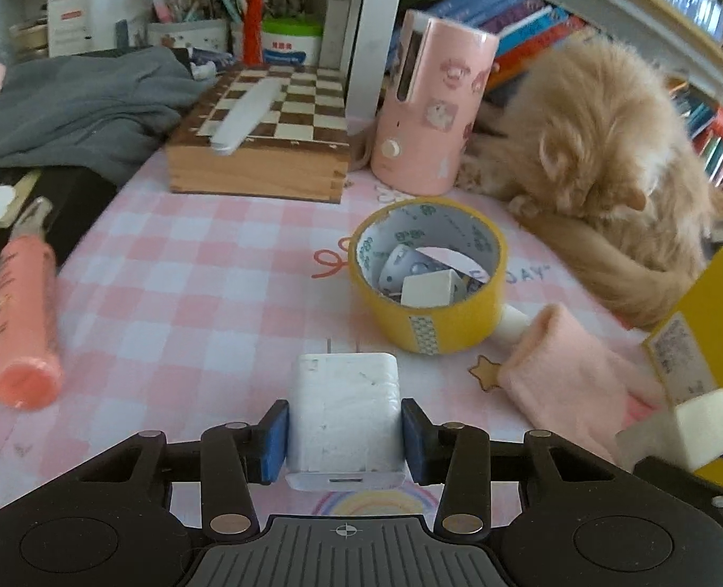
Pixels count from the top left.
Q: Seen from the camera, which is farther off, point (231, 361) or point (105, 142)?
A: Point (105, 142)
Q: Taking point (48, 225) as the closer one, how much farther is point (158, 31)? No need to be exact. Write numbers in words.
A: Two hundred fifty-three millimetres
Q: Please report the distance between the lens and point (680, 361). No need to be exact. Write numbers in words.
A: Two hundred thirty-three millimetres
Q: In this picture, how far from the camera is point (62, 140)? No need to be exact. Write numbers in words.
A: Two hundred sixty-three millimetres
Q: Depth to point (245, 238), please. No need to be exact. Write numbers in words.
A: Two hundred seventy millimetres
